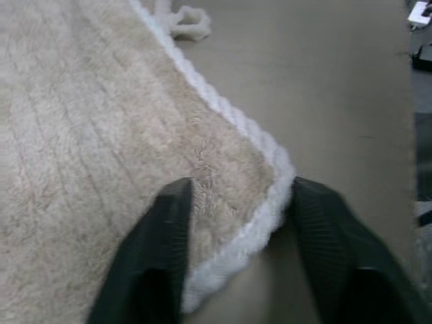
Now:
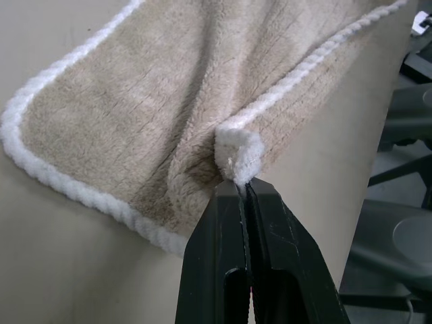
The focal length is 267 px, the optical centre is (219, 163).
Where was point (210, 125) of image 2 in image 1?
moved
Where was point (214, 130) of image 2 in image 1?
moved
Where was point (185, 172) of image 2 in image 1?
moved
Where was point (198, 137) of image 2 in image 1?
moved
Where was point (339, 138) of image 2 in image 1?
out of view
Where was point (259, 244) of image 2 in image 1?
on the gripper
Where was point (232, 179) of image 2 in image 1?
moved
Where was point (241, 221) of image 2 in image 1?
on the gripper
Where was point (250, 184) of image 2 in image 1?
on the gripper
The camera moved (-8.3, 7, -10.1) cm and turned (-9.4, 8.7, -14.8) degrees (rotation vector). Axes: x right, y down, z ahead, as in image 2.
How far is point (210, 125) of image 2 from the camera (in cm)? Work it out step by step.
Match in image 1: it moved, so can't triangulate
Depth ≈ 13.0 cm
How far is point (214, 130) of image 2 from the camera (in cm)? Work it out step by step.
Match in image 1: it moved, so can't triangulate
Depth ≈ 12.9 cm
